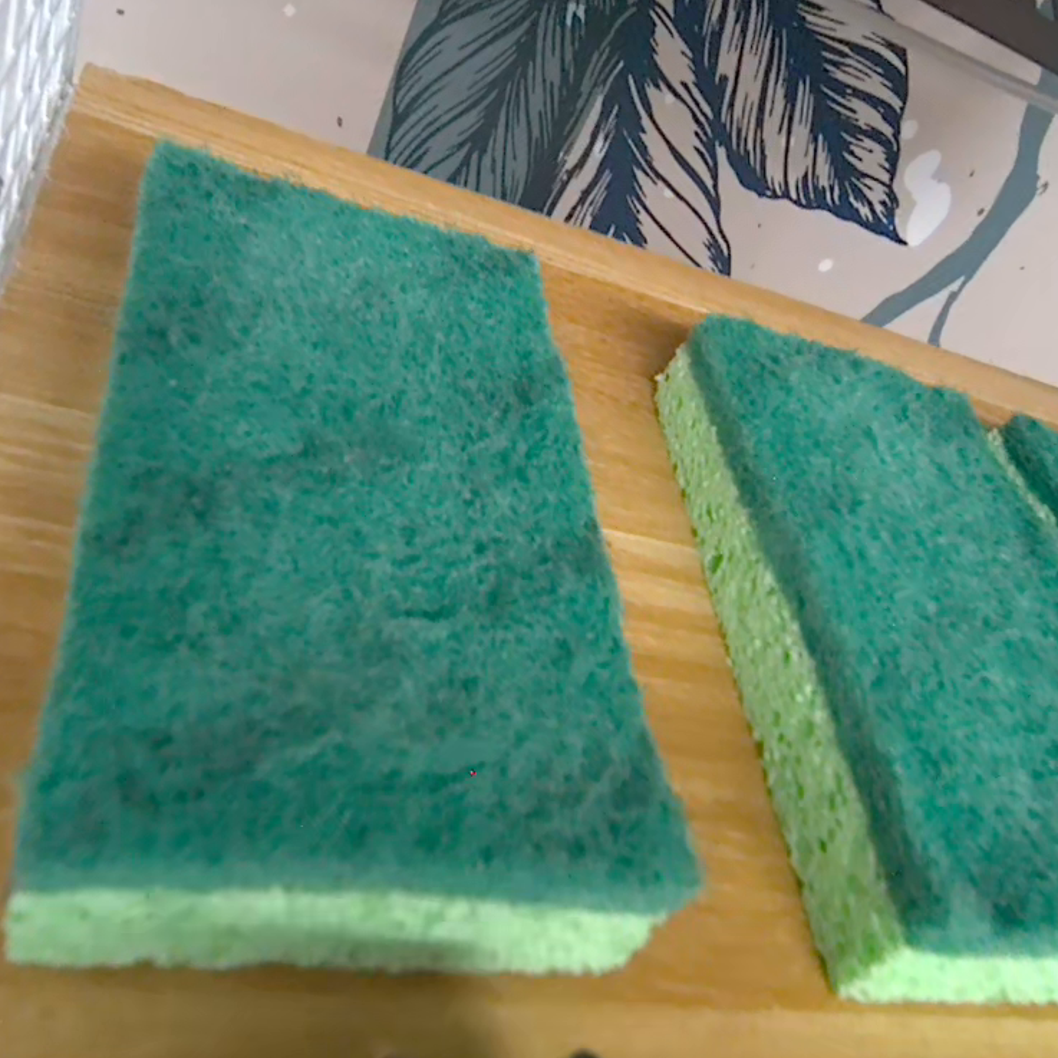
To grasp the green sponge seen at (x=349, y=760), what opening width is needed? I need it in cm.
Best guess: 6.6 cm.

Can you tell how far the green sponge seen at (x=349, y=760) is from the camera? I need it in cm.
I'd say 10.1 cm.

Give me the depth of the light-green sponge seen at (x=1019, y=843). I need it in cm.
13.1 cm or so.

